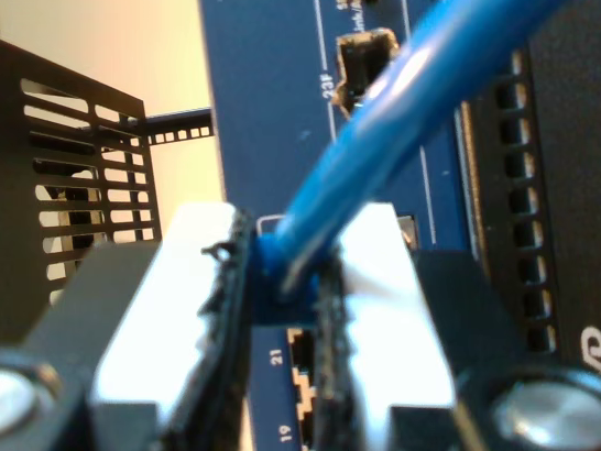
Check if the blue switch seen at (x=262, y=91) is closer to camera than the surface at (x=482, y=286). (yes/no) no
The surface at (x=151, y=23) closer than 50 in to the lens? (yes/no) no
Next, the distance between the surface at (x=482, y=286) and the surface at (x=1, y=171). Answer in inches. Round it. 12
